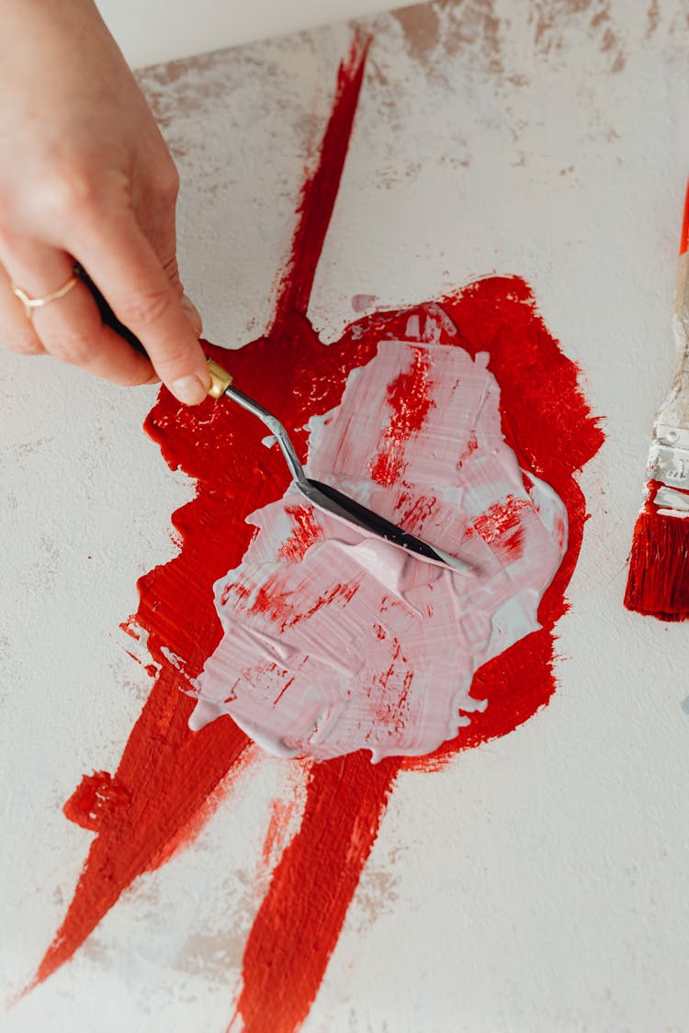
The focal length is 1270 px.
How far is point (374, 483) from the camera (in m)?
0.461
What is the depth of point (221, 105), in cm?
53.5
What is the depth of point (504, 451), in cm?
46.1
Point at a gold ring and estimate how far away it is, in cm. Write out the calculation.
Position in the image: (44, 298)
Edge pixels: (21, 302), (77, 279)
Apparent size = sqrt((77 - 21)^2 + (302 - 279)^2) = 61 px
Real size: about 1.9 cm
Depth = focal length * real size / apparent size = 1270 * 1.9 / 61 = 39.6 cm
